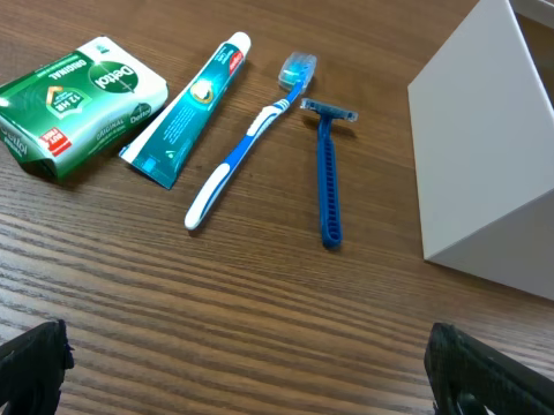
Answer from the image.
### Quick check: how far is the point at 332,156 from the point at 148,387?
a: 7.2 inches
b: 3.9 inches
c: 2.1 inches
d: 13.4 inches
a

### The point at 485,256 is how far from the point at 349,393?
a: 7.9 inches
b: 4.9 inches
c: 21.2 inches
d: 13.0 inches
b

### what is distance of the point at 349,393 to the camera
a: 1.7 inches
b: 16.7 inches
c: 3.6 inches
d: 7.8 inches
d

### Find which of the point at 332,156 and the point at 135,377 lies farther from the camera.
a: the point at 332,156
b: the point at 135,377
a

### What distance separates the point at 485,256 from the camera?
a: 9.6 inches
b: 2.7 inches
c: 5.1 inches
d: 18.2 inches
a

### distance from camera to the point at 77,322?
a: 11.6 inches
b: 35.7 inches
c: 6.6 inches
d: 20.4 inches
c

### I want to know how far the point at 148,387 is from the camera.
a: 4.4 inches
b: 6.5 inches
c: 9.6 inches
b

